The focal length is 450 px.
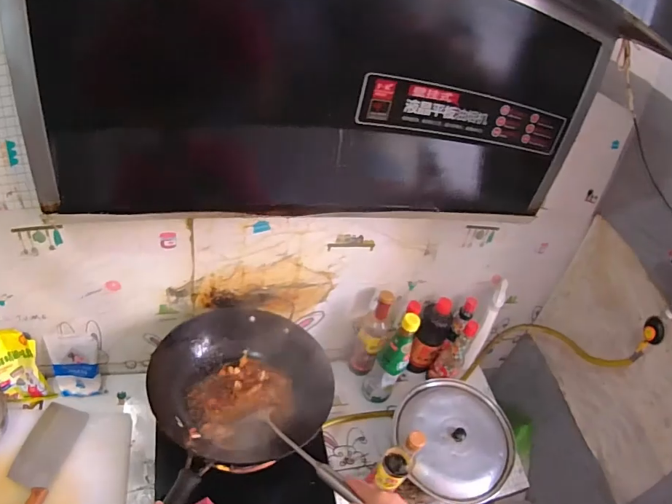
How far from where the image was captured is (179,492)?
521mm

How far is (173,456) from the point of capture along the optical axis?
2.313 feet

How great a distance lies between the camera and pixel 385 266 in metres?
0.930

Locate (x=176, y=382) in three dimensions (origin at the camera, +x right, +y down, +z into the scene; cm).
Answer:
(-26.6, 22.1, 70.3)

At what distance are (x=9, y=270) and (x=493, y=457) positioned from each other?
40.28 inches

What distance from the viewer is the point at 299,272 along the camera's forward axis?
871 mm

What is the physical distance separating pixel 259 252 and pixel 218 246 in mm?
79

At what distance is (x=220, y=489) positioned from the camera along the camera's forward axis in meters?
1.064

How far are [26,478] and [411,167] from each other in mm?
1540

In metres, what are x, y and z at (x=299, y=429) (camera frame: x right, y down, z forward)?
(-0.051, 0.277, 0.668)

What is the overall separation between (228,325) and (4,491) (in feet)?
1.879

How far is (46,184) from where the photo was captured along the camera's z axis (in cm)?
52.3

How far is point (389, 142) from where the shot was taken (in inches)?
66.19

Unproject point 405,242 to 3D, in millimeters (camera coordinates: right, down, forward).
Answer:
(141, -20, 903)

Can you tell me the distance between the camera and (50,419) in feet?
2.472

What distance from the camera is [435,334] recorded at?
1.045m
